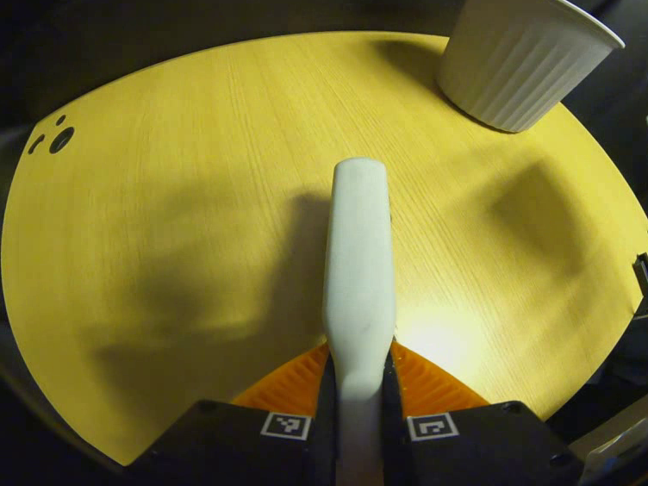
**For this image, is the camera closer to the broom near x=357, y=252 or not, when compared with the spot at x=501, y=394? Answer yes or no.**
yes

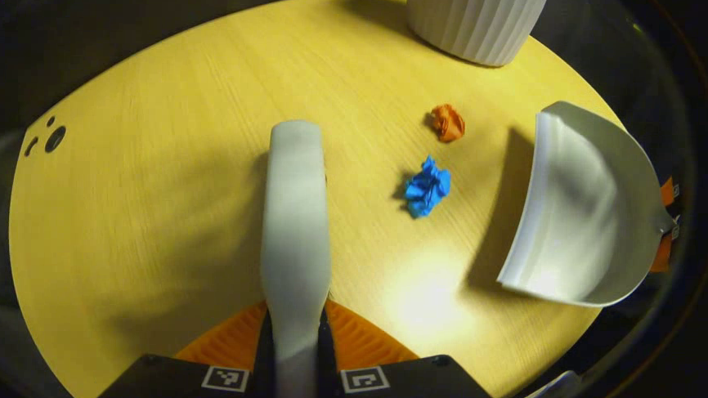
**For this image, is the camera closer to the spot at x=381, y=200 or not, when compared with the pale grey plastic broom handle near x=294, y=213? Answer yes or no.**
no

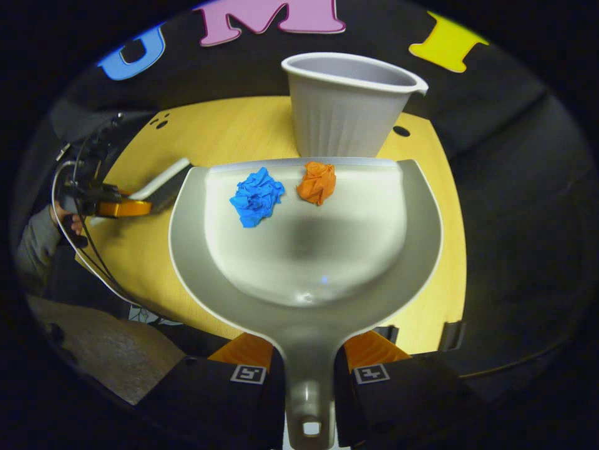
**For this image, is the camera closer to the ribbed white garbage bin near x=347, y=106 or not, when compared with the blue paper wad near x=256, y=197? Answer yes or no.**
no

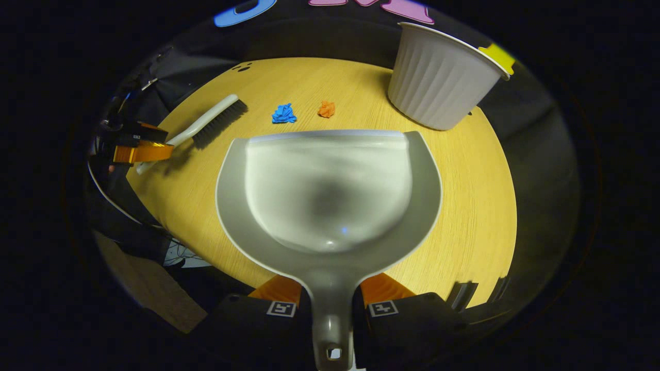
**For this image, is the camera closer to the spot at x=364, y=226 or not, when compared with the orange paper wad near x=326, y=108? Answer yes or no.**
yes

